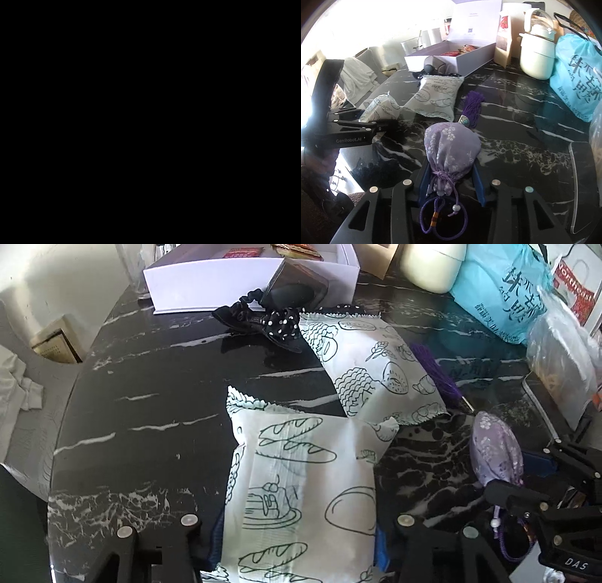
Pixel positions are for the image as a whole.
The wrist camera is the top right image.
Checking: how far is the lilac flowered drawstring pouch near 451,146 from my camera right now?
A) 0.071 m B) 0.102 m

B)

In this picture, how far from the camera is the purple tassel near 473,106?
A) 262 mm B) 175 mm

B)

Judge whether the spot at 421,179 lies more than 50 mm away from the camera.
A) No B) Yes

B)

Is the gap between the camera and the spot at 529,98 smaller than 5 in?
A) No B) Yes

A)

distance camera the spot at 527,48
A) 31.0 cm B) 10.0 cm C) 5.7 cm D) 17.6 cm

D)

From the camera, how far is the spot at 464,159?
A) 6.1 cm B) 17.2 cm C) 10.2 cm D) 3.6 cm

C)

